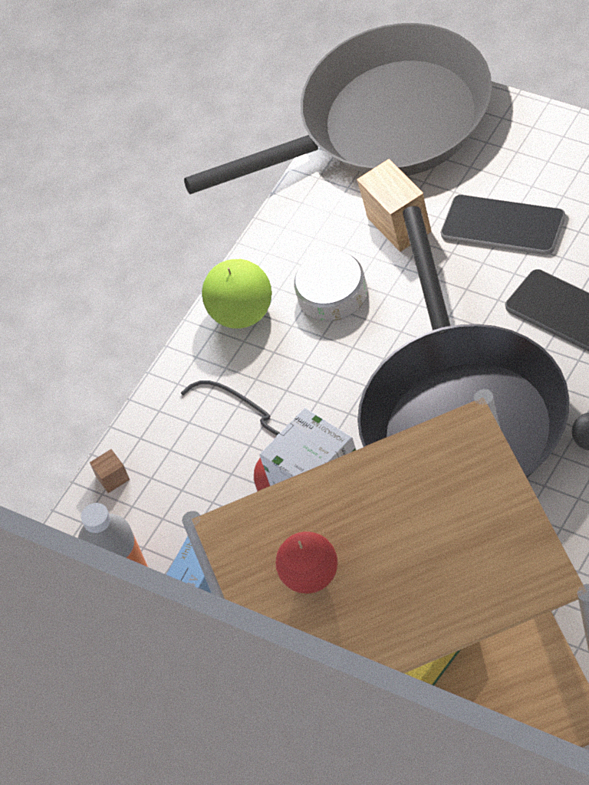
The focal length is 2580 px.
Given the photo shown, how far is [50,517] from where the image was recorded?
2.971m

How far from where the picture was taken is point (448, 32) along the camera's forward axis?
323.7cm

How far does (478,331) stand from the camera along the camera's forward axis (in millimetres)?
2962

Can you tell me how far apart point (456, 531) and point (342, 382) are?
0.522 meters

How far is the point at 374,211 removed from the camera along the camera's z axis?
121.94 inches

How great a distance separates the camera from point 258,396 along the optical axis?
9.895 feet

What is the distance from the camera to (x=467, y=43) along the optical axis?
126.77 inches

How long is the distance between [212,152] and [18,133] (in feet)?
1.175

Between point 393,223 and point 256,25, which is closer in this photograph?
point 393,223

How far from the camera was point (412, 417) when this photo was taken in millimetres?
2952

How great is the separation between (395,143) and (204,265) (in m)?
1.041

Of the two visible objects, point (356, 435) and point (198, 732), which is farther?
point (356, 435)

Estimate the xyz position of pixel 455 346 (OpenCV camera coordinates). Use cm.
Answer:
(18.5, -5.3, 297.3)

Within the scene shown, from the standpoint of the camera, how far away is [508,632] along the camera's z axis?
9.063 feet

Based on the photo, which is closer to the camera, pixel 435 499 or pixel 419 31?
pixel 435 499

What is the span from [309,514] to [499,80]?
1.896 m

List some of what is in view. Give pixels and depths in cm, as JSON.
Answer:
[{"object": "can", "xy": [330, 286], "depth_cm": 304.7}, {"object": "pan", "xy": [463, 369], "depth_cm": 297.8}]

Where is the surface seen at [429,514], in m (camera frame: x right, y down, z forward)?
(0.133, 0.119, 2.533)
